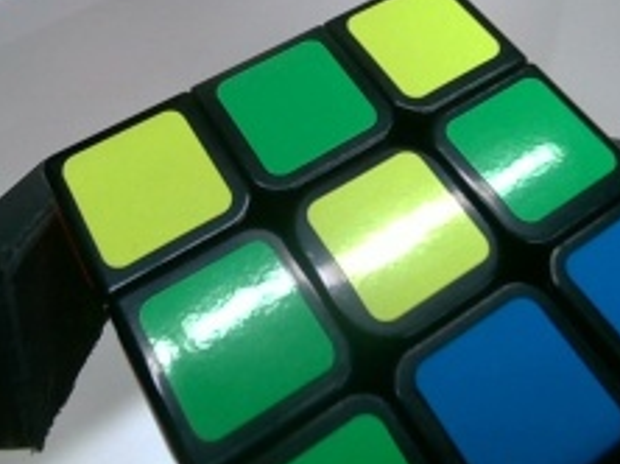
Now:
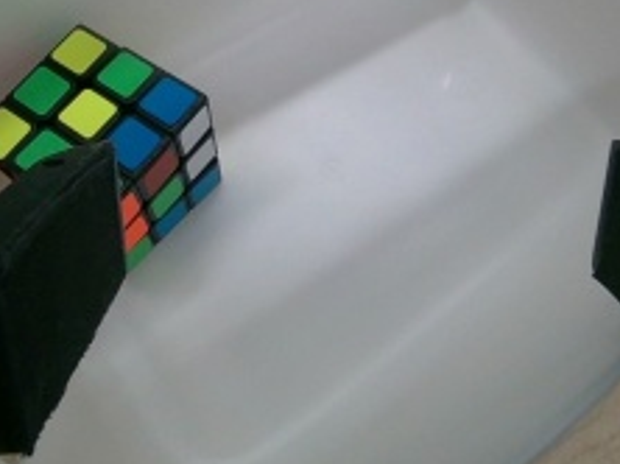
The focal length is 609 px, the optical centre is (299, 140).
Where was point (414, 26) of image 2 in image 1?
hidden
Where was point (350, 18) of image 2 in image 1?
hidden
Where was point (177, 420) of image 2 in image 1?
out of view
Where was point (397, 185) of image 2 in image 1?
hidden
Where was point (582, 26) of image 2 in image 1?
out of view
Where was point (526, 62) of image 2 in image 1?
hidden
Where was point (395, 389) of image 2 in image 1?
out of view
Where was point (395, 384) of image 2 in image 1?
out of view
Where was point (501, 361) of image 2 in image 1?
out of view
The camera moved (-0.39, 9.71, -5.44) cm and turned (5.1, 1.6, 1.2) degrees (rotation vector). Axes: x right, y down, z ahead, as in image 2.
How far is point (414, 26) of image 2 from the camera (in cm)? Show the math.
In image 1: hidden, so can't triangulate
Estimated depth ≈ 29.3 cm
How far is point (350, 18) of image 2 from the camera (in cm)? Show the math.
In image 1: hidden, so can't triangulate
Estimated depth ≈ 29.0 cm
